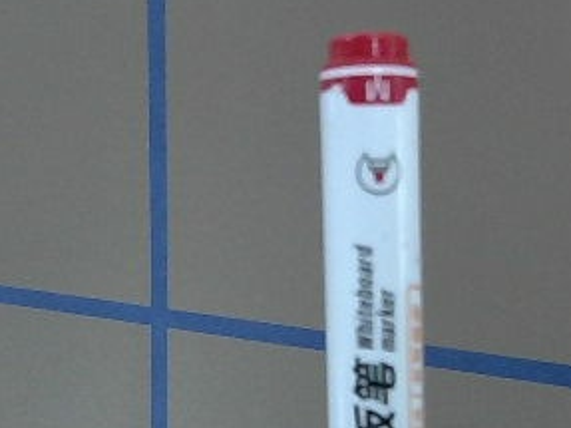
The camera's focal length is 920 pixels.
Q1. how much further back is the point at [450, 217] compared to the point at [392, 415]
[m]
A1. ~0.273 m.

Q2. At which pixel can you see the red marker, and how far away, in m?
A2. [369, 391], 0.135 m

